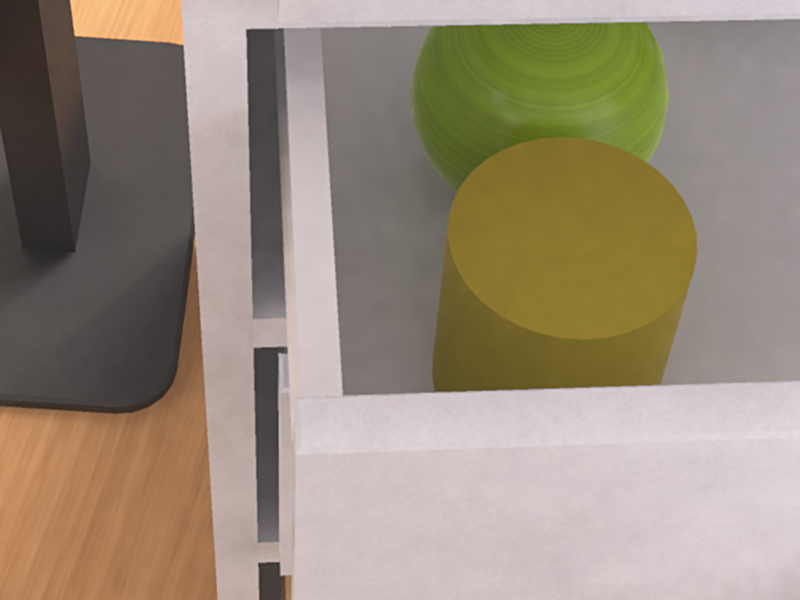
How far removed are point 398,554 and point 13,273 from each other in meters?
0.580

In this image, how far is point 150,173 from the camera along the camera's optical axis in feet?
3.195

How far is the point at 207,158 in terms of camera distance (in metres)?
0.441

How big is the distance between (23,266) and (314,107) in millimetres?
540

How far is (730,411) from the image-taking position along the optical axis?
36.3cm

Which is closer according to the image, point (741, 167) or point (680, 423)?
point (680, 423)

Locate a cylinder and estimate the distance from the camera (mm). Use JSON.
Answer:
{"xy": [562, 271], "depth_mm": 434}

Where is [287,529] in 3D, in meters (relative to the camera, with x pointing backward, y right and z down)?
(-0.562, -0.032, 0.065)

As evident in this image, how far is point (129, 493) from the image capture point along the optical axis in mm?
885

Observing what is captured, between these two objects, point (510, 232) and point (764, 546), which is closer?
point (764, 546)

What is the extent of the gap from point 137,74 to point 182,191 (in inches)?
3.09

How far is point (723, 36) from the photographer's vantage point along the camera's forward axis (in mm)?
552

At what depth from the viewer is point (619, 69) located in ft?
1.549

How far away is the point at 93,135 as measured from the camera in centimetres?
98.6

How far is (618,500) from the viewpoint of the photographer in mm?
377

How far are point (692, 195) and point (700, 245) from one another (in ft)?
0.053

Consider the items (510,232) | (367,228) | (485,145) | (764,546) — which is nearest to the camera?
(764,546)

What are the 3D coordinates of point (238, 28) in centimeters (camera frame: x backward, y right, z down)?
(-40.6, -3.3, -5.5)
